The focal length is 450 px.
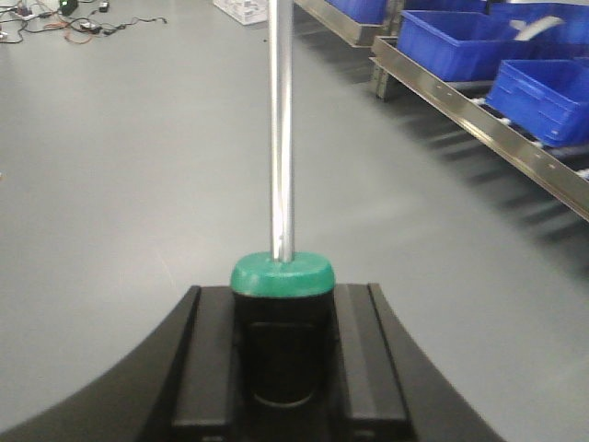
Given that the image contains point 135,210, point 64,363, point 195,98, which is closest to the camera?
point 64,363

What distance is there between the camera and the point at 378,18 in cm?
215.6

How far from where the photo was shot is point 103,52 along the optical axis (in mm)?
2552

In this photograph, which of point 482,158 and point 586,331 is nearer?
point 586,331

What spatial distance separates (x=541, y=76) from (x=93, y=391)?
201.3cm

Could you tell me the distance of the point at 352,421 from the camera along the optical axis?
76 millimetres

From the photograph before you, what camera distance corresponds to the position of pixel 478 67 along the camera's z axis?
69.81 inches

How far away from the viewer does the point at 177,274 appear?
4.704 ft

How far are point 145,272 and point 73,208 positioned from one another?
42.0 cm

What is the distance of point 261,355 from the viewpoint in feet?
0.344

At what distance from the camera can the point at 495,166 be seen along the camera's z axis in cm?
197.7

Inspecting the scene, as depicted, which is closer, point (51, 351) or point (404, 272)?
point (51, 351)

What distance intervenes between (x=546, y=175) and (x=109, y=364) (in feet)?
4.533

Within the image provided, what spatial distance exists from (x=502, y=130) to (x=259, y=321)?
1629 millimetres

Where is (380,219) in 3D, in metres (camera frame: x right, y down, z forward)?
(0.357, 0.069, 1.680)

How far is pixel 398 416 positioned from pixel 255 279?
1.65 inches

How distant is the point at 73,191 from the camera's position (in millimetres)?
1699

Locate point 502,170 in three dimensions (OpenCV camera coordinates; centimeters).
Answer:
(93.4, -12.9, 195.2)

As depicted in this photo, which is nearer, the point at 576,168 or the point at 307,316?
the point at 307,316

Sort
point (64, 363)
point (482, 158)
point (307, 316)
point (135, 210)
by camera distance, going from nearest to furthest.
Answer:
point (307, 316)
point (64, 363)
point (135, 210)
point (482, 158)

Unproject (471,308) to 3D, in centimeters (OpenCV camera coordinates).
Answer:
(57.9, 33.0, 141.3)

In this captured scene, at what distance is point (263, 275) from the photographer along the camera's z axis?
103mm

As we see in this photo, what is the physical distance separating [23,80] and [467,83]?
207.7cm
